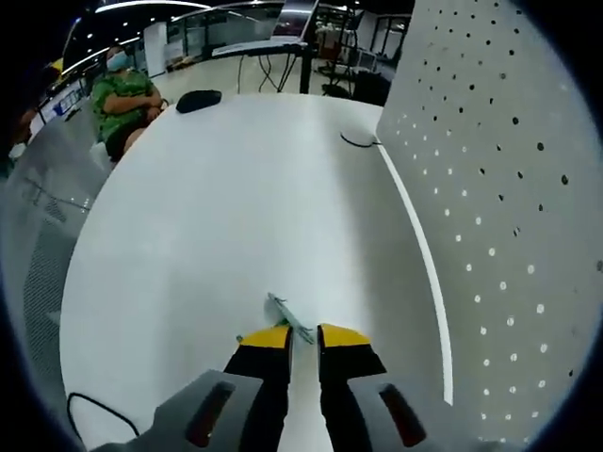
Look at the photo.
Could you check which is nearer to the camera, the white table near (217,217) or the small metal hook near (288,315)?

The small metal hook

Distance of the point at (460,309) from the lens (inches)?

4.6 inches

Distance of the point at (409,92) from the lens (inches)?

6.6 inches

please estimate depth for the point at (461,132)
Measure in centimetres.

11.1 centimetres

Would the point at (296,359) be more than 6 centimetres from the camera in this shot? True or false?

True

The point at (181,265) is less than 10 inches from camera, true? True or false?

True

